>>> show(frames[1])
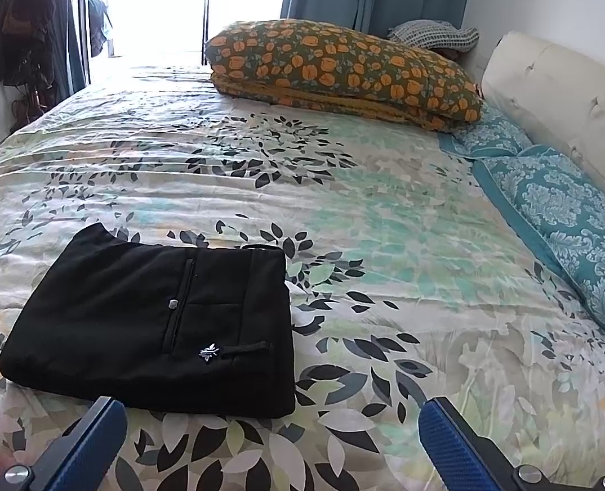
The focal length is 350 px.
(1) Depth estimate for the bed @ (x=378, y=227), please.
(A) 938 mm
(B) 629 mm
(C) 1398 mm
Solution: (B) 629 mm
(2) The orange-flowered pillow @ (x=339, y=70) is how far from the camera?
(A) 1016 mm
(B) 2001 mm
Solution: (A) 1016 mm
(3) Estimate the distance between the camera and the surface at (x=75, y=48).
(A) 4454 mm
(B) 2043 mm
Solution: (B) 2043 mm
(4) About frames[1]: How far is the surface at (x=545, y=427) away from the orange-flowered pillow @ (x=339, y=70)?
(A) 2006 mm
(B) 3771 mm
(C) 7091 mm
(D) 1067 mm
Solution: (D) 1067 mm
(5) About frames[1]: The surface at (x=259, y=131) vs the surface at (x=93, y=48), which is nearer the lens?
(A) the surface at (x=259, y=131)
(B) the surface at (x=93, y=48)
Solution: (A) the surface at (x=259, y=131)
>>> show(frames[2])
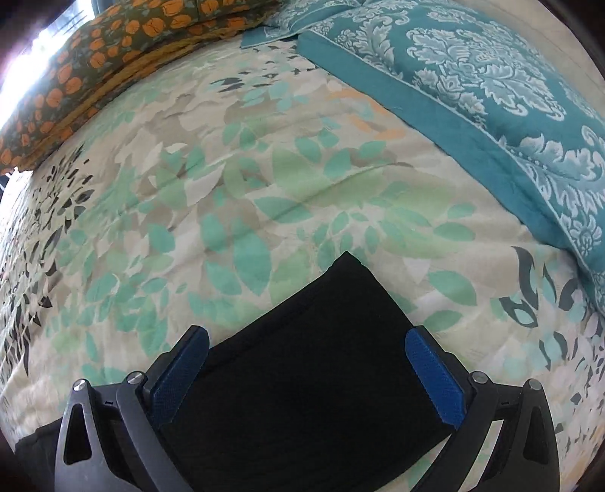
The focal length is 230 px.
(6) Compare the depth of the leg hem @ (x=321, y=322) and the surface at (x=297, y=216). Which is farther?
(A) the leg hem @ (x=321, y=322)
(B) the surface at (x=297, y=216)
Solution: (B) the surface at (x=297, y=216)
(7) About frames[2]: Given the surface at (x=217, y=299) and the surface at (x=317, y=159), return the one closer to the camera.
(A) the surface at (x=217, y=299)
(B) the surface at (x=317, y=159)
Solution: (A) the surface at (x=217, y=299)
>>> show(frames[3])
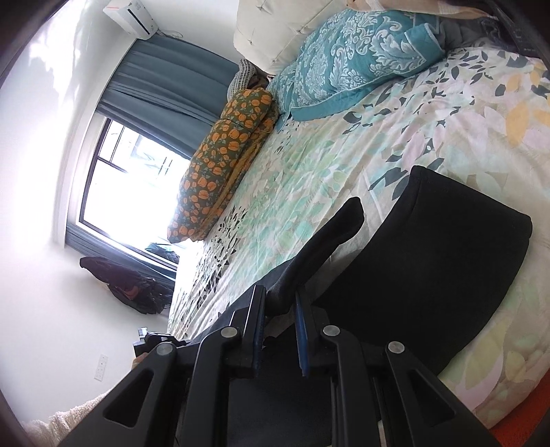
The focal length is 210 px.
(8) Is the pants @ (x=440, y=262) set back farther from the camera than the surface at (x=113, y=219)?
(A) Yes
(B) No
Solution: (B) No
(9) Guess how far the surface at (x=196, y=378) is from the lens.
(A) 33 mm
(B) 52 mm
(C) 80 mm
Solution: (B) 52 mm
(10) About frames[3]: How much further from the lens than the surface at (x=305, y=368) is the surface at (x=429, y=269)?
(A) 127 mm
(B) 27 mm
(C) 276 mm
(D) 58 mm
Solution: (D) 58 mm
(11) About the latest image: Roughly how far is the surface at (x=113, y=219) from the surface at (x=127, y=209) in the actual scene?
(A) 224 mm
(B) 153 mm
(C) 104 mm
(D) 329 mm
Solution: (D) 329 mm
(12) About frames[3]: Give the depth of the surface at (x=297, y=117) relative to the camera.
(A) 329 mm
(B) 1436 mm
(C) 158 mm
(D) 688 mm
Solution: (D) 688 mm
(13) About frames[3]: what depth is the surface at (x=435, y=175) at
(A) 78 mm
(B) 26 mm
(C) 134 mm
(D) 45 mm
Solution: (C) 134 mm
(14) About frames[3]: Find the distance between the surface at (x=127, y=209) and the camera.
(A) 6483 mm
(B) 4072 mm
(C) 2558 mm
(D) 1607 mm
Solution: (C) 2558 mm
